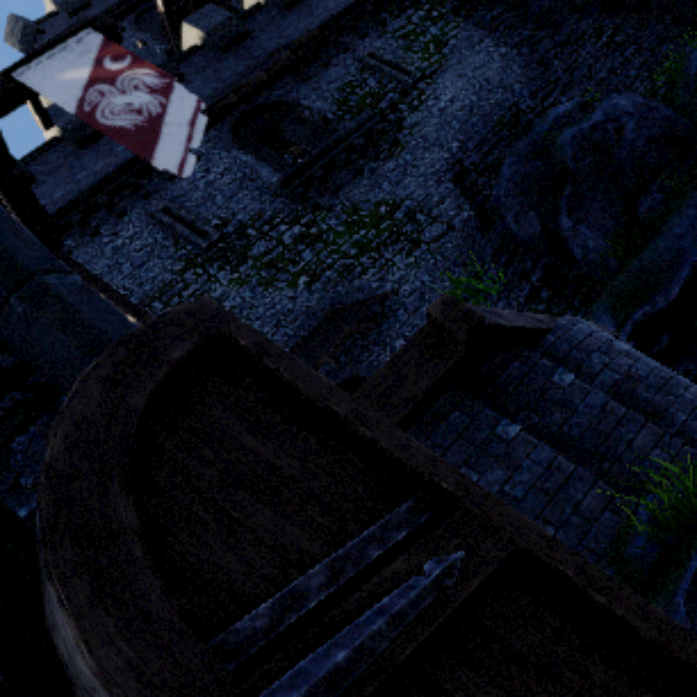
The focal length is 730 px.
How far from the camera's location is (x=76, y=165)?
24.2 metres

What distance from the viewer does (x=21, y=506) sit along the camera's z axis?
10.8 feet

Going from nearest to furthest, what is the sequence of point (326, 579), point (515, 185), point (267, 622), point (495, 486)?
1. point (267, 622)
2. point (326, 579)
3. point (495, 486)
4. point (515, 185)

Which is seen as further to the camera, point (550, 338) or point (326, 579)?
point (550, 338)

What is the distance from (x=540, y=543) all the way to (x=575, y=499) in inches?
142

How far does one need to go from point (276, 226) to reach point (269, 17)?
9.76 meters

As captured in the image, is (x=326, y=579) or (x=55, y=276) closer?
(x=326, y=579)

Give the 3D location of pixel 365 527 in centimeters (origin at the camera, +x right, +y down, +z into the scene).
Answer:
(6, 56, 219)

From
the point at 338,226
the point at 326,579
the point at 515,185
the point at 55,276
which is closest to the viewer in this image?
the point at 326,579

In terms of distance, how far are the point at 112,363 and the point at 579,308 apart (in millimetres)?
17152

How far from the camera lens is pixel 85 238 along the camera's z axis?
900 inches

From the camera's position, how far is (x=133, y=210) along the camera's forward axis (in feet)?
76.7

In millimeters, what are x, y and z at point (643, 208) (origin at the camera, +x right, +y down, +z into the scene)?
(6542, -3000, 16134)

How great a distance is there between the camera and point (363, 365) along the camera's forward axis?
62.8 feet

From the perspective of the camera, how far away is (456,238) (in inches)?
848

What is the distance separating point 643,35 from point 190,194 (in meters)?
15.8

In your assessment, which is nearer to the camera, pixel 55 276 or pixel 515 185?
pixel 55 276

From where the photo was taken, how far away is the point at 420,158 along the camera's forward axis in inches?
933

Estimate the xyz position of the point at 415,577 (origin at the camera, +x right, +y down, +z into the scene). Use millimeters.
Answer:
(189, 643, 1952)

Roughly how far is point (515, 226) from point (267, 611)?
1842 centimetres

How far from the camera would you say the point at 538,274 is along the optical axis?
19206 millimetres

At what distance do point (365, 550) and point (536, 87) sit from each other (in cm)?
2495

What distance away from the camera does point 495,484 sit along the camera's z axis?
571 centimetres
